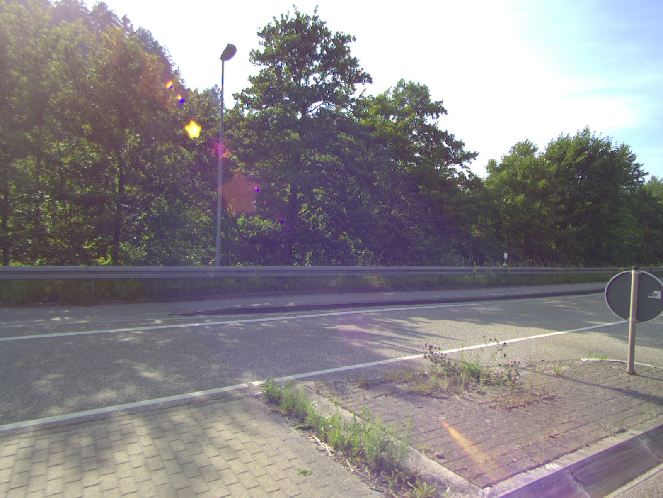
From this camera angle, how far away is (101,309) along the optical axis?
29.6 ft

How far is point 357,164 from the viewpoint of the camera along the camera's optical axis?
59.2 ft

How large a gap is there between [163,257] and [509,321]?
10.2m

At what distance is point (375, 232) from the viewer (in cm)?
2053

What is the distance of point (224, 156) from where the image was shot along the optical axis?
1561cm

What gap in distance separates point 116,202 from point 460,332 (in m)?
10.8

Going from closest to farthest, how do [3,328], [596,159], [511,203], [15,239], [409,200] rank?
[3,328], [15,239], [409,200], [511,203], [596,159]

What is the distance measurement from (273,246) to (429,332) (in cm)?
1069

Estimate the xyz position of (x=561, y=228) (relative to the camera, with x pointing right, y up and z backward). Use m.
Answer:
(16.05, 1.33, -29.55)

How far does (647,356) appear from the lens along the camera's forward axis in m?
6.14

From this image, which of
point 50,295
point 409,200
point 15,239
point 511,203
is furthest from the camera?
point 511,203

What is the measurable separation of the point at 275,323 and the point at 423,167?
59.6 feet

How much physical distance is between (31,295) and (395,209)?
707 inches

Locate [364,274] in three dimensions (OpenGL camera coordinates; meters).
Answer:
(1.11, -0.82, -13.85)

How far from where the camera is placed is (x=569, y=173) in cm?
3140

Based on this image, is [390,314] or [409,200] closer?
[390,314]

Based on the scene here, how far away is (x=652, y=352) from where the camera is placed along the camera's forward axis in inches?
253

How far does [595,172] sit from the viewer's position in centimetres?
3205

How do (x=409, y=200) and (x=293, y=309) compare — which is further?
(x=409, y=200)

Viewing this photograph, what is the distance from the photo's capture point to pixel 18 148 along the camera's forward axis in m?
11.6

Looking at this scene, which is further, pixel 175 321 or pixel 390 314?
pixel 390 314

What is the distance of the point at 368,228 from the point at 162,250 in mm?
8473

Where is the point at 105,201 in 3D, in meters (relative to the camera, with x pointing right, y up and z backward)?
(-6.86, 1.37, -12.05)
